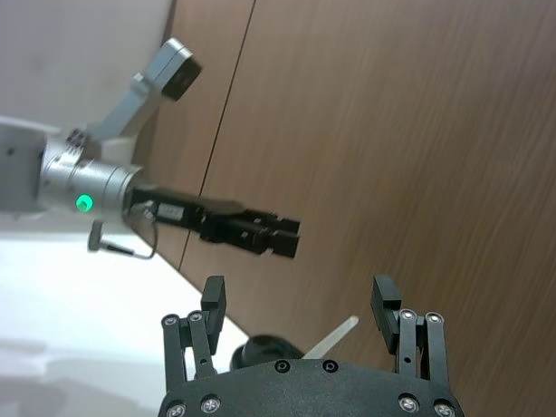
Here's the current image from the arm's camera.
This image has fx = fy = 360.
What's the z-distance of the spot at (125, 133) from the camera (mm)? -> 314 mm
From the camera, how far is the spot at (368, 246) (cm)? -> 46.4 cm
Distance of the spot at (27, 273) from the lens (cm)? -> 58.4 cm
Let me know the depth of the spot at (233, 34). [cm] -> 70.3 cm
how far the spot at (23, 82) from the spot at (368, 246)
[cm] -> 81.4 cm
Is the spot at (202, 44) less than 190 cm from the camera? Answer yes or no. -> yes
